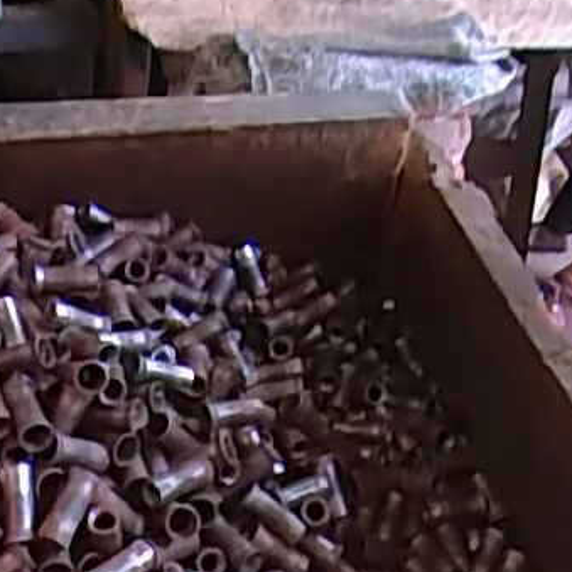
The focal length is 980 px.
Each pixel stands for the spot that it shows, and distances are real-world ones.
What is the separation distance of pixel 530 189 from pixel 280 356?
880mm

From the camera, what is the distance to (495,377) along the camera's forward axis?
41.7cm

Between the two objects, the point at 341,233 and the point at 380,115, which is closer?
the point at 380,115

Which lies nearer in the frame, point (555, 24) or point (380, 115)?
point (380, 115)

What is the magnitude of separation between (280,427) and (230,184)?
119mm

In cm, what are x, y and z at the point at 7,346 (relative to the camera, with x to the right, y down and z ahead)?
(-10.0, 2.2, 34.9)

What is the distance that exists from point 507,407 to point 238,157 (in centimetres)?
15.8

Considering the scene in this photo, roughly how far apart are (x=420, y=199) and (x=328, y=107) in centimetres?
6.5

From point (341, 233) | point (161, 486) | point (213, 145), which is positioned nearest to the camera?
point (161, 486)

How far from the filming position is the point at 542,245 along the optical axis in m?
1.301

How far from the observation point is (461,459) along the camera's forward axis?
0.423m

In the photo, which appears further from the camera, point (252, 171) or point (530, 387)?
point (252, 171)

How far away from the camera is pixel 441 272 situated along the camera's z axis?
0.453 meters

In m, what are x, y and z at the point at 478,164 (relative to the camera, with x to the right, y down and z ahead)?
(0.238, -0.150, 1.227)

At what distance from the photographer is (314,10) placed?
2.877 feet

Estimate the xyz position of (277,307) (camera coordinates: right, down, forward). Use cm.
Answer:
(-0.4, 1.0, 45.8)

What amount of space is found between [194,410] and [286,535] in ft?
0.193

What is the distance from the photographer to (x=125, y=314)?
1.242 feet

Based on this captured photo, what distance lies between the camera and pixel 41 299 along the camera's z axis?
1.230ft

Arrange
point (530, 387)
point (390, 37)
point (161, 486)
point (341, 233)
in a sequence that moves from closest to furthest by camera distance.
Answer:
point (161, 486) < point (530, 387) < point (341, 233) < point (390, 37)

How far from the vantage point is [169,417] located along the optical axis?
35.6cm

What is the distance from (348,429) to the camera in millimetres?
428

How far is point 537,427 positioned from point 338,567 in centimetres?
9.4
